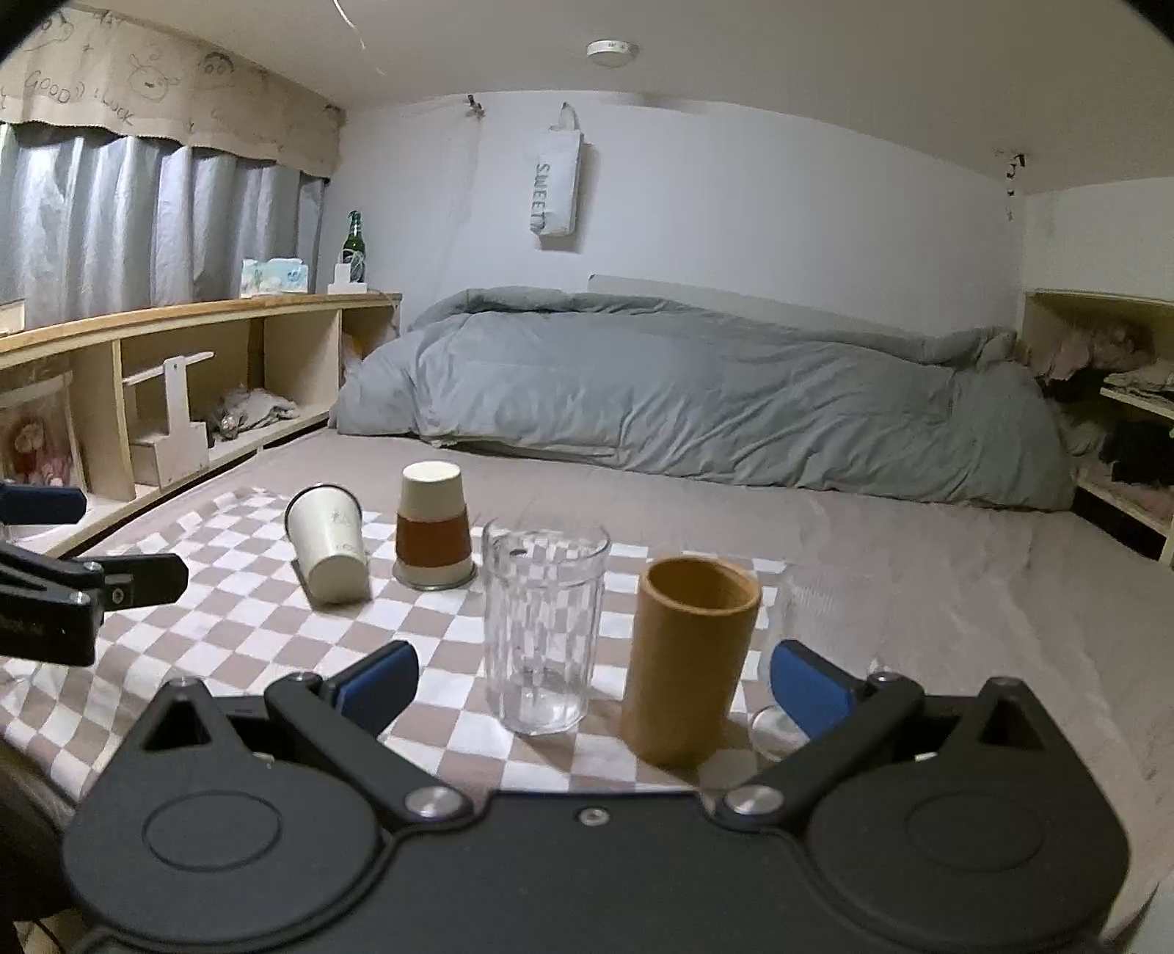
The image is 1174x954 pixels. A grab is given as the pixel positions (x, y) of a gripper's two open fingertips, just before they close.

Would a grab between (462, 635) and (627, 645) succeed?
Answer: No

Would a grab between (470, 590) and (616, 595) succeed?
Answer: Yes

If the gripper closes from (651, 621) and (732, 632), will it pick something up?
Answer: No

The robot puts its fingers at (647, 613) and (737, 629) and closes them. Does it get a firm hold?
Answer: No

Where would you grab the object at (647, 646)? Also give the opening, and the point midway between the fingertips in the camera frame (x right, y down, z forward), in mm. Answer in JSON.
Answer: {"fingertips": [[619, 610], [766, 638]], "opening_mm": 90, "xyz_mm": [54, 68, 315]}

